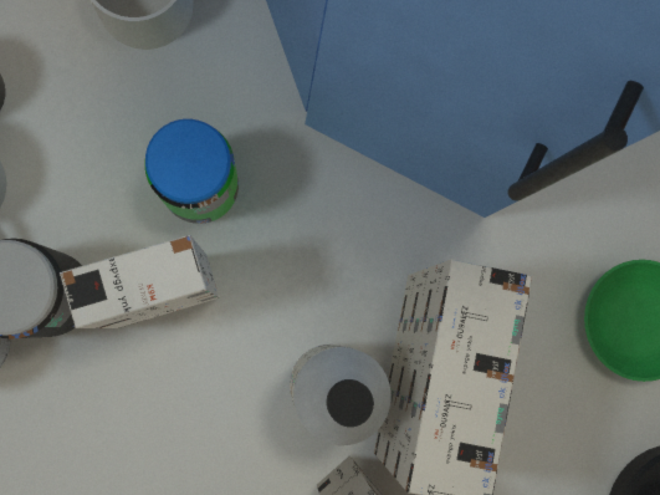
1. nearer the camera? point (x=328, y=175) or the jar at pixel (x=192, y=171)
The closer one is the jar at pixel (x=192, y=171).
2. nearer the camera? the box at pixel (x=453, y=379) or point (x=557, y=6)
The closer one is point (x=557, y=6).
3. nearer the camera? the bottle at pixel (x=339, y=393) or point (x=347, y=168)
The closer one is the bottle at pixel (x=339, y=393).
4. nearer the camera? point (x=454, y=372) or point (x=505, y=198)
The closer one is point (x=454, y=372).
